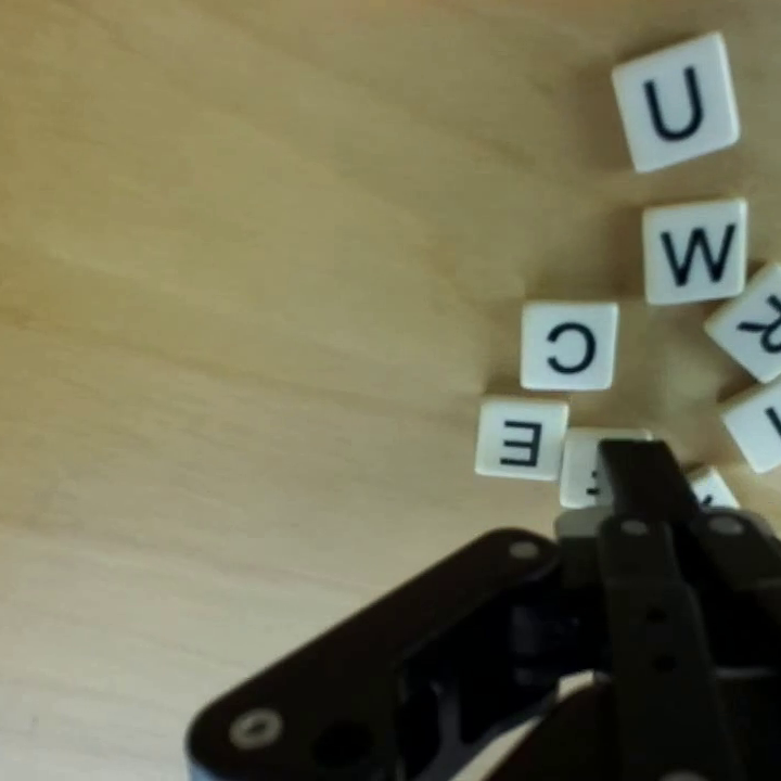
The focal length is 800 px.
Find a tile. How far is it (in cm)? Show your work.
Position in the image: (676, 99)
Endpoints: (622, 119), (733, 87)
Apparent size = √((733 - 622)² + (119 - 87)²) = 116 px
True size ≈ 1.9 cm
Depth = focal length · true size / apparent size = 800 · 1.9 / 116 = 13.1 cm
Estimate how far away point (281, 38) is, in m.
0.14
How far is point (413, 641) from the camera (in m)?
0.10
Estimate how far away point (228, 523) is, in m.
0.18
